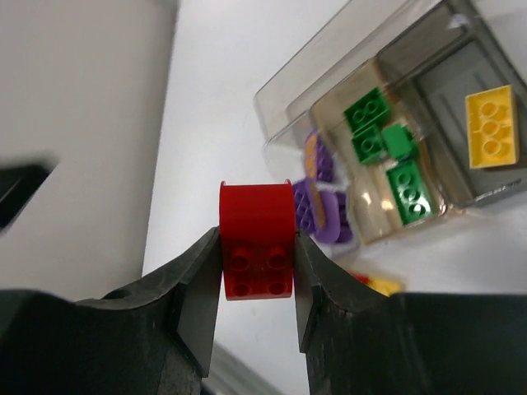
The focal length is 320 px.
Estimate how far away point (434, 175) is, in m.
0.309
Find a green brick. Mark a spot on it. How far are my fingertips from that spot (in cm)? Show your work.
Where the fingertips would meet: at (258, 236), depth ~ 14.9 cm
Green brick: at (408, 188), depth ~ 31.8 cm
Forward = object depth - fingertip depth = 31.8 - 14.9 = 16.9 cm
Right of the fingertips ~ 14.2 cm
Down from the fingertips ~ -2.5 cm
Total distance = sqrt(forward**2 + right**2 + down**2) = sqrt(16.9**2 + 14.2**2 + (-2.5)**2) = 22.2 cm
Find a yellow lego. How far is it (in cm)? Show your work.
Location: (491, 109)
Edges: (488, 90), (495, 166)
Apparent size = sqrt((495 - 488)**2 + (166 - 90)**2) = 76 px
Real size ~ 6.4 cm
Depth = focal length * real size / apparent size = 320 * 6.4 / 76 = 26.9 cm
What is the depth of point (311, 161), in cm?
38.1
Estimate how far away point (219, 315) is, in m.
0.533
